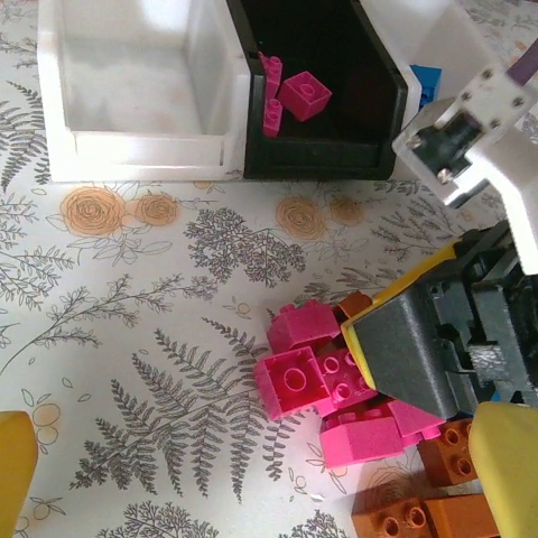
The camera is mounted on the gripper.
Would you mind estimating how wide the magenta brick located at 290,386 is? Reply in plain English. To grasp the magenta brick located at 290,386, the gripper must open about 3.5 centimetres.
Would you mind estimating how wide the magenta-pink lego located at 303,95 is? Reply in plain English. To grasp the magenta-pink lego located at 303,95, the gripper must open about 4.0 centimetres.
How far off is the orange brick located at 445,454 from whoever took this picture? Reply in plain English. The range from the camera to the orange brick located at 445,454 is 24.4 centimetres.
